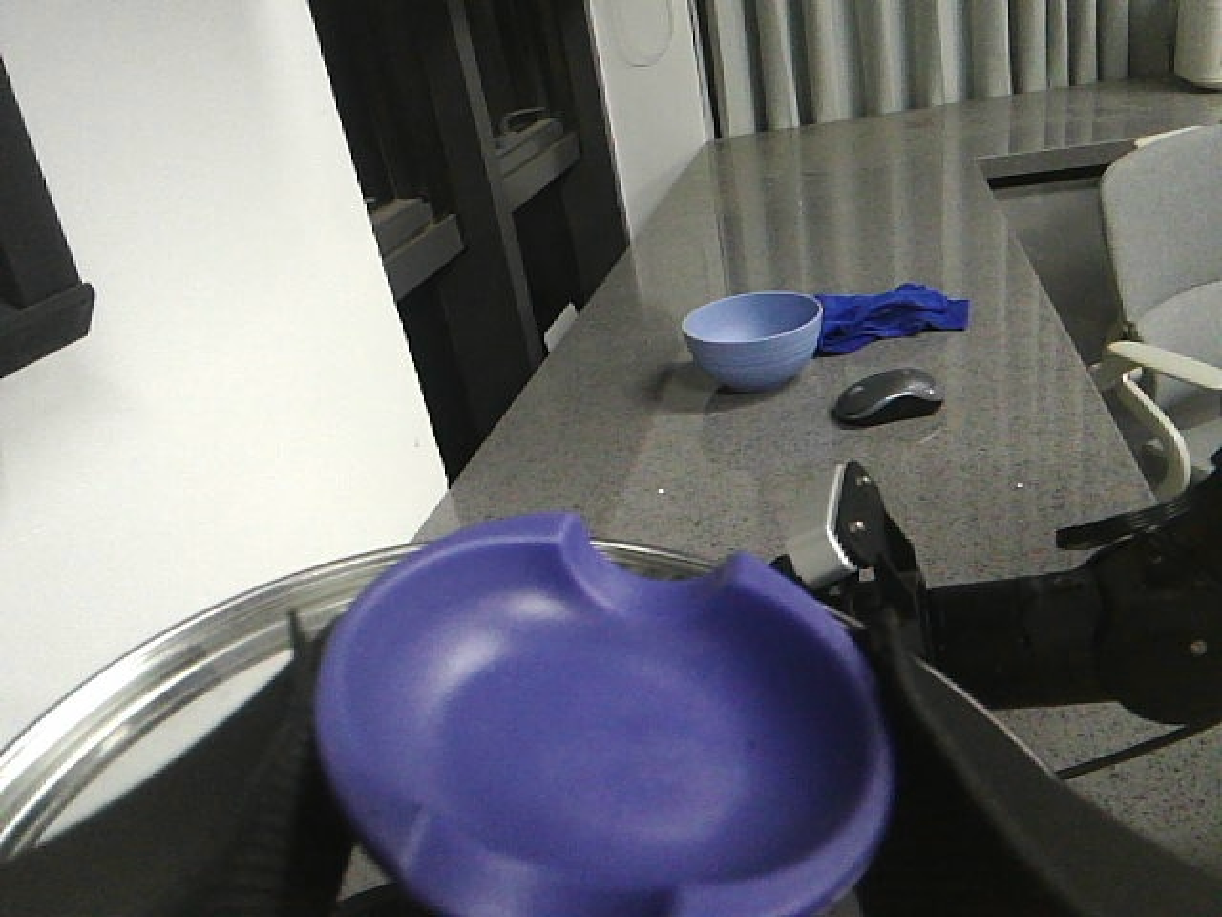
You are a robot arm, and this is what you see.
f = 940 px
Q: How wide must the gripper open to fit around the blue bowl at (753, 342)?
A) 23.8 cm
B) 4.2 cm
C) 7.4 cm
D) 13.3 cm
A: D) 13.3 cm
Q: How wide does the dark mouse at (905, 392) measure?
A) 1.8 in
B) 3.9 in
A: A) 1.8 in
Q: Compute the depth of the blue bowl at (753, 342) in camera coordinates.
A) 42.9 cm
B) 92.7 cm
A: B) 92.7 cm
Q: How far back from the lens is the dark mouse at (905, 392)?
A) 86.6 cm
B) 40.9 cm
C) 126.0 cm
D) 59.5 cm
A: A) 86.6 cm
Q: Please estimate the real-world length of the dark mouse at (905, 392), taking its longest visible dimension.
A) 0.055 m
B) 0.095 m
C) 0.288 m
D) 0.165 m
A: B) 0.095 m
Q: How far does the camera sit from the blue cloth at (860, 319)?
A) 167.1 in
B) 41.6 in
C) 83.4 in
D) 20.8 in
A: B) 41.6 in
